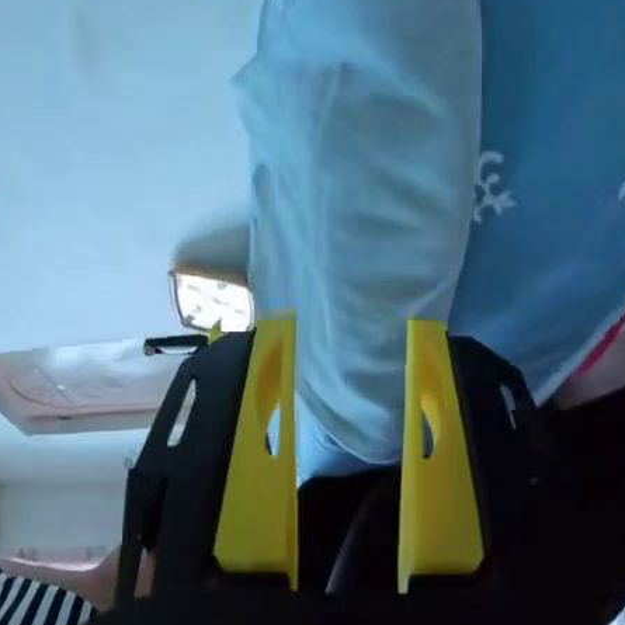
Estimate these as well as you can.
Q1. Give the depth of pixel 156,382 relative to the camera. Measure in meters.
A1. 2.27 m.

Q2. What's the distance to pixel 177,208 from the camera position (meters)?
A2. 1.27 m.

Q3. Does pixel 224,506 fall at a range of less than 0.035 m from the camera?
A3. No.

Q4. What distance is pixel 30,445 from the camera at (meters)?
A4. 2.43 m.

Q5. Is pixel 79,304 at less than 3 m from the camera?
A5. Yes.

Q6. How far is pixel 197,138 from where the picture was taken (meters)?
A6. 1.09 m.

